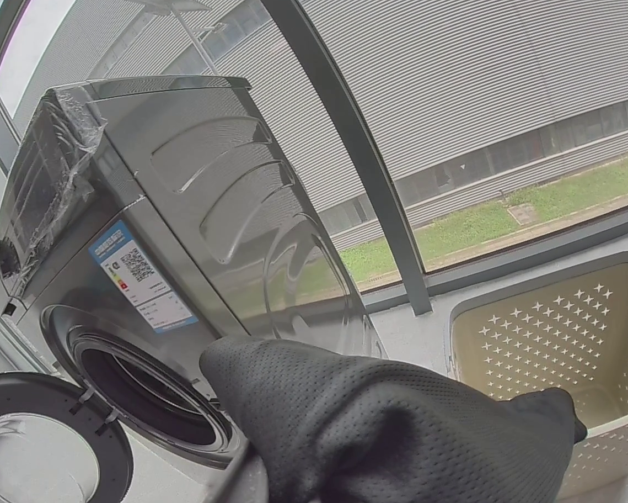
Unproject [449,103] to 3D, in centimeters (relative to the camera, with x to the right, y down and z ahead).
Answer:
(40.5, -43.9, 77.4)

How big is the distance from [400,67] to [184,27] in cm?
66.0

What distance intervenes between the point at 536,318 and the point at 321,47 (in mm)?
754

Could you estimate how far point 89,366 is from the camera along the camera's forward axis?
0.41 m

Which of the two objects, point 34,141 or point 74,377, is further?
point 74,377

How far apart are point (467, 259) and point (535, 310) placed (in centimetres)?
58.6

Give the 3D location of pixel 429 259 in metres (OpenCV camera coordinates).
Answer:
(0.422, 0.023, 1.018)

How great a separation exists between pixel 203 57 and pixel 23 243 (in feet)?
2.61

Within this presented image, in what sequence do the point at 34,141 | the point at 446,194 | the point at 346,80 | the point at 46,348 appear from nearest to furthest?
the point at 34,141, the point at 46,348, the point at 346,80, the point at 446,194

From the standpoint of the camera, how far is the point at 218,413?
340 millimetres

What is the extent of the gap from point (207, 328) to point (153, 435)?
0.53 metres

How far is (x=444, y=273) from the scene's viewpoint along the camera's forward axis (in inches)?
38.73

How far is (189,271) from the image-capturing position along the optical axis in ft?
0.76

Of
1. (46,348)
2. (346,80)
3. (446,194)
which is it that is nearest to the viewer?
(46,348)

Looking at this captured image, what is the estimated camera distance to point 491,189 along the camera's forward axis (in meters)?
0.86

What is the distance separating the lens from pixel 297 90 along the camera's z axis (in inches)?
30.54

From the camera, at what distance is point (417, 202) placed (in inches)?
36.93

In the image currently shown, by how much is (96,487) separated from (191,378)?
0.53 meters

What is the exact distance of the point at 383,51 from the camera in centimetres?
73.8

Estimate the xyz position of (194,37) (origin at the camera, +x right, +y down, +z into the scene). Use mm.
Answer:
(-344, -672, 731)

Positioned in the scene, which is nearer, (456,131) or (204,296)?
(204,296)

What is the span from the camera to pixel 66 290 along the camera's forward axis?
263mm

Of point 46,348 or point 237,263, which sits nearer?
point 237,263
